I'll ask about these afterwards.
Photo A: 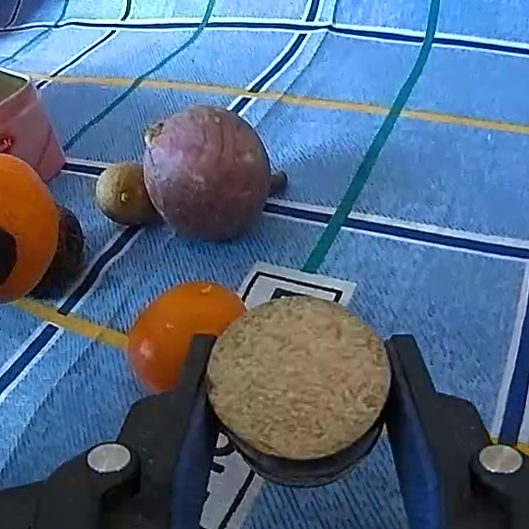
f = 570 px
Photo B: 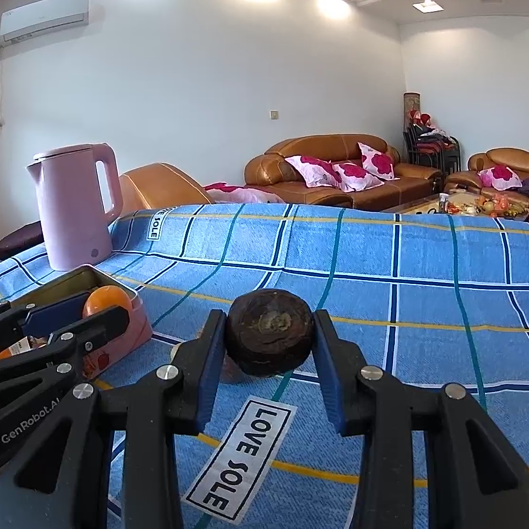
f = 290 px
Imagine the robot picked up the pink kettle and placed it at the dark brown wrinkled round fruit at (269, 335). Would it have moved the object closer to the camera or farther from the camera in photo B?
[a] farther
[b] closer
[b]
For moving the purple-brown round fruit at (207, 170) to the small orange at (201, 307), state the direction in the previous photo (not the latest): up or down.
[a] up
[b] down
[b]
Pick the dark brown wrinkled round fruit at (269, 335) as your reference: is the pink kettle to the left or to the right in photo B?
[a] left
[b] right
[a]
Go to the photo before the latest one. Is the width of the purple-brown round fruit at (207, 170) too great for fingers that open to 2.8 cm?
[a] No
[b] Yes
[b]
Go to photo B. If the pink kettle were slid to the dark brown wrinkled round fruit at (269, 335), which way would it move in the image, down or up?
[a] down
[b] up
[a]
